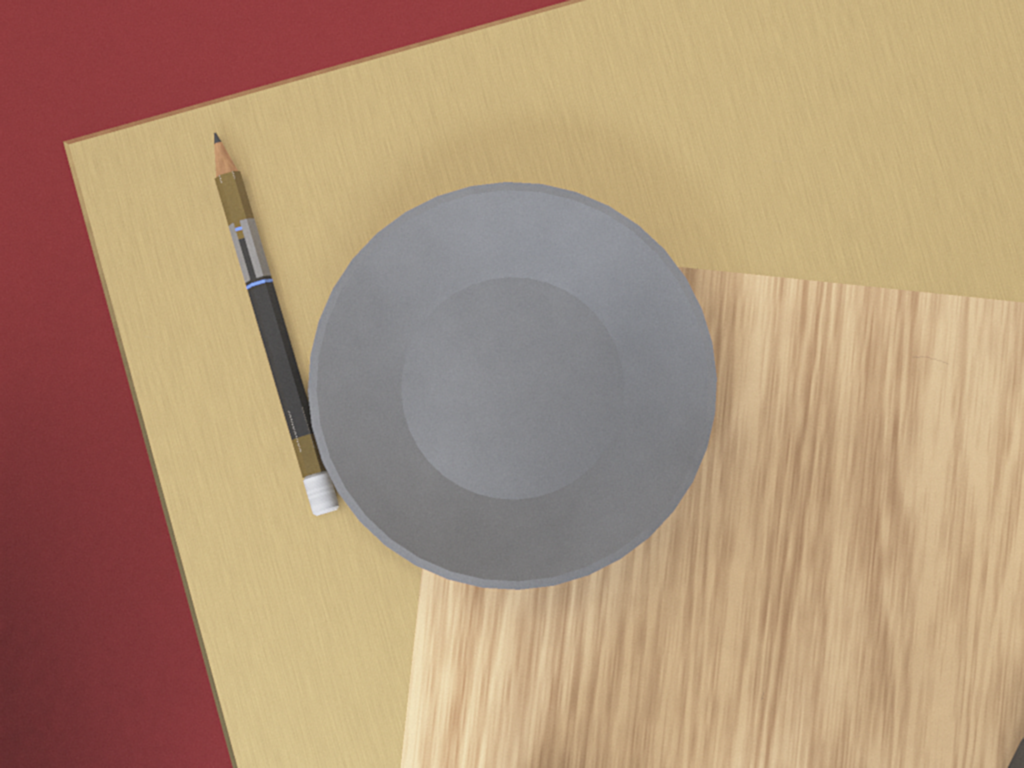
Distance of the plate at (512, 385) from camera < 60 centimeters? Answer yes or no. no
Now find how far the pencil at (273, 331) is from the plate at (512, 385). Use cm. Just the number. 8.8
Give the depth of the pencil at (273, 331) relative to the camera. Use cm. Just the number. 80.7
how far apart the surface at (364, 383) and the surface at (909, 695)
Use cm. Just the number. 22.6
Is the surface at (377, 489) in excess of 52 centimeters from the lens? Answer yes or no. yes
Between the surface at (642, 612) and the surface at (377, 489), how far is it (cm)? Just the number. 10.6
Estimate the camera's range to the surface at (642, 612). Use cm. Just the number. 80.9
